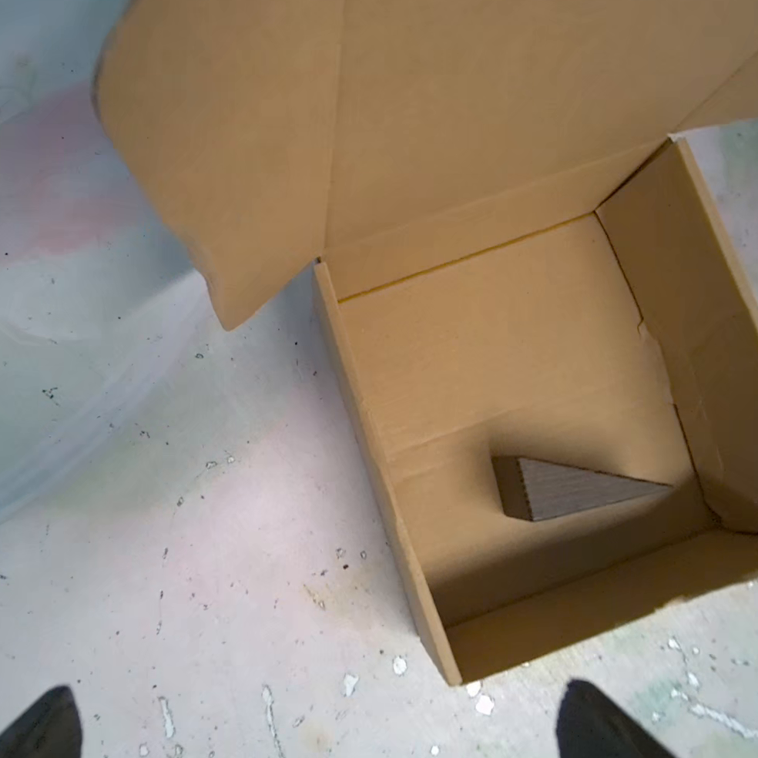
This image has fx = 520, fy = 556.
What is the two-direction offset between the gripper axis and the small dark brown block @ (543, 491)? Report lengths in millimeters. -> 95mm right, then 35mm down
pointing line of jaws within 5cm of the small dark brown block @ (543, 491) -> no
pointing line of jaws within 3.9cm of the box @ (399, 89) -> no
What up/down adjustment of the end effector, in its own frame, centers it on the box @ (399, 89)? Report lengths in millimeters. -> 94mm up
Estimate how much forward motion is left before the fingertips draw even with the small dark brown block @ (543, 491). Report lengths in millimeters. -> 111mm
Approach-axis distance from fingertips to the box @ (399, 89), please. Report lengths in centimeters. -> 5.9cm
